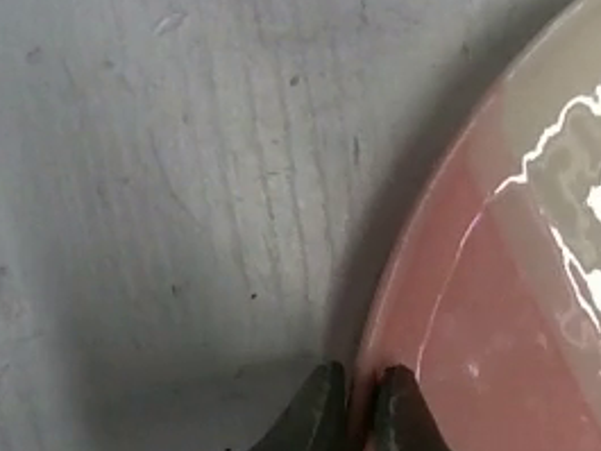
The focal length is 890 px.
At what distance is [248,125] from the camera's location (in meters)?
0.148

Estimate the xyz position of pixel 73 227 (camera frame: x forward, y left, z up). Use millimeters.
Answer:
(144, 35, -1)

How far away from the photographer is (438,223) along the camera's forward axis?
15.1cm

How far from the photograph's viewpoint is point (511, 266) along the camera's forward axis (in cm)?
15.4

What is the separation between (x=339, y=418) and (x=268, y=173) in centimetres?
4.5

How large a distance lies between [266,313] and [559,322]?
53 mm

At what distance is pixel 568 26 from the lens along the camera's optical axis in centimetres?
15.2

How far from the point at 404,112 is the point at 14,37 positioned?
0.204 ft

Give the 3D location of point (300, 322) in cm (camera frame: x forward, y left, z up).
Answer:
(15.2, 0.0, -1.7)

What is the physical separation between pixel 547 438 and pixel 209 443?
6.1 centimetres

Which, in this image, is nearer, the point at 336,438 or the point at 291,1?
the point at 336,438

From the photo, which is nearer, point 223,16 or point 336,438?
point 336,438

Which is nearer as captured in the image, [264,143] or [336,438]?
[336,438]

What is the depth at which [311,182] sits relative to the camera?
0.494 ft

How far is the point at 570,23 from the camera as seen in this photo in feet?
0.500

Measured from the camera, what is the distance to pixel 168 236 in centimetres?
14.7

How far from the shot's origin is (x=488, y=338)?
154 mm

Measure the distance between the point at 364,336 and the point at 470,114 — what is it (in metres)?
0.042

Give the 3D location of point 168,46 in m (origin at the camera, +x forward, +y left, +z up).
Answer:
(0.144, 0.020, 0.028)

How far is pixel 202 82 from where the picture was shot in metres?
0.146
